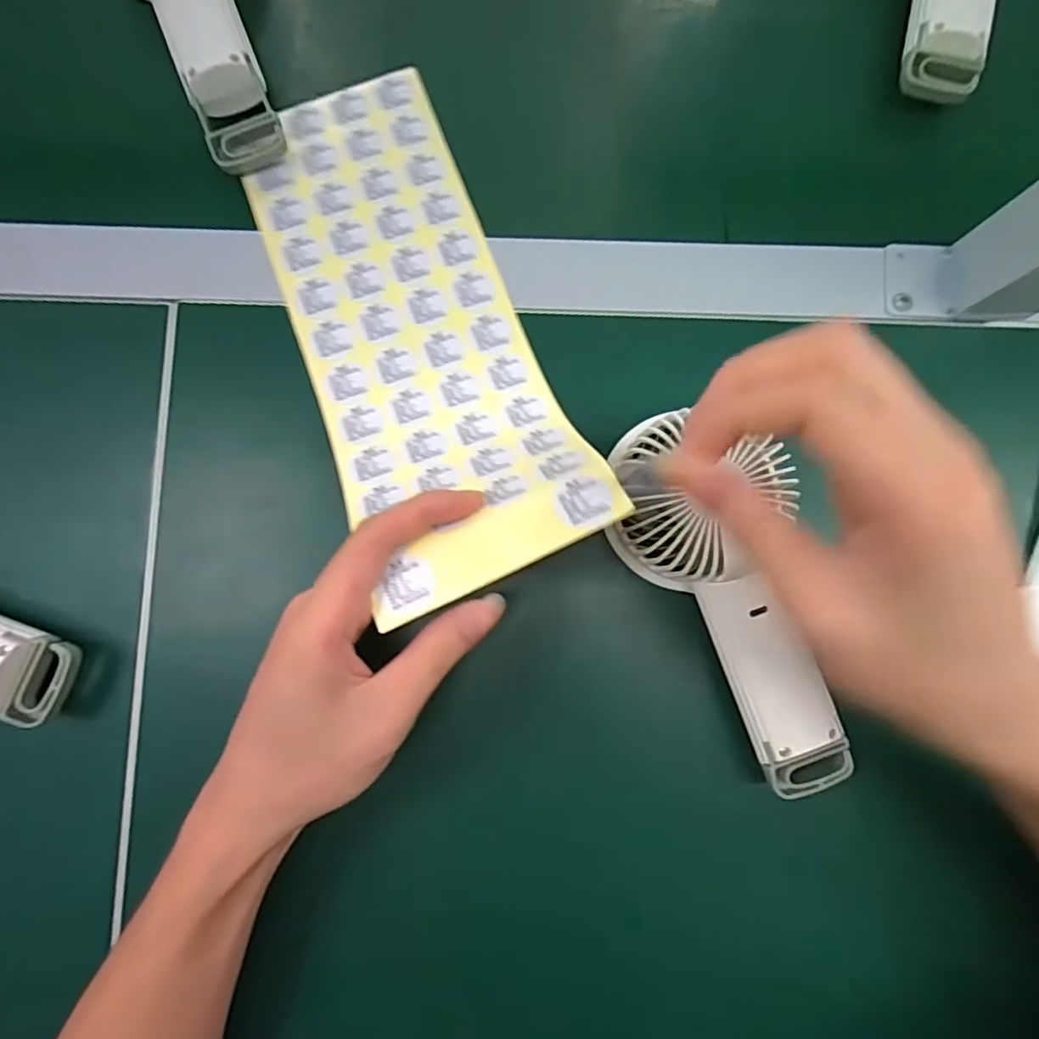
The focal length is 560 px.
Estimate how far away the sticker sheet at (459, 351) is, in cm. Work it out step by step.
Edges: (281, 113), (509, 576)
True size ≈ 26.0 cm
Size in pixels = √((509 - 281)² + (576 - 113)²) = 516 px
Depth = focal length · true size / size in pixels = 560 · 26.0 / 516 = 28.2 cm
